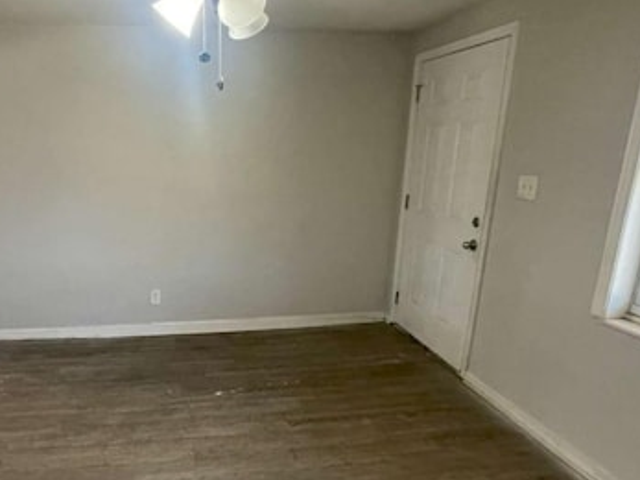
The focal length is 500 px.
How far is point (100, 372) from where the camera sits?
2.97 meters

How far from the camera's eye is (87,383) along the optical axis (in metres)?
2.81

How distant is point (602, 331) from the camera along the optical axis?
2451mm

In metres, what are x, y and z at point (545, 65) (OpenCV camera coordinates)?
(1.03, -0.82, 2.75)

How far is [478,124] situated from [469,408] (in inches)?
64.8

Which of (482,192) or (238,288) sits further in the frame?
(238,288)

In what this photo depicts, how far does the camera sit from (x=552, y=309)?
2707 millimetres

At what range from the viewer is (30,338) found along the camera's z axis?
3.35 m

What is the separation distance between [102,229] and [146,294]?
0.59 meters

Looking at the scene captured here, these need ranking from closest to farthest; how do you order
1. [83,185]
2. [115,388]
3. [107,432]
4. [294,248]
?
1. [107,432]
2. [115,388]
3. [83,185]
4. [294,248]

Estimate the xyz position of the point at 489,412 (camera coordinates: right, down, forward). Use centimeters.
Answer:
(90, 97, 294)

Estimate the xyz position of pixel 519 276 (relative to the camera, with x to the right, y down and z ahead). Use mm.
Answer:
(1014, 211, 2918)

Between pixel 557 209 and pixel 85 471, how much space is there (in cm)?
256

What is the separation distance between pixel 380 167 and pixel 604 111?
174 centimetres

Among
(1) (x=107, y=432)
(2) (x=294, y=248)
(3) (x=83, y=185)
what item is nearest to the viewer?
(1) (x=107, y=432)

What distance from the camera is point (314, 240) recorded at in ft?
13.0

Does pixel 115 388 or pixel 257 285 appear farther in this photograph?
pixel 257 285

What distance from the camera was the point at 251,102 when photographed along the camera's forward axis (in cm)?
360

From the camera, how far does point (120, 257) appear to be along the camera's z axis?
3.48 metres

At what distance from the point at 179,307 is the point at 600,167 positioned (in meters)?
2.72

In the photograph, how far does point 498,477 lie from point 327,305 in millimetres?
1965

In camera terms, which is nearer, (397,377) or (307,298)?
(397,377)

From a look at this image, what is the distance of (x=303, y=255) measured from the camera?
3.96 metres
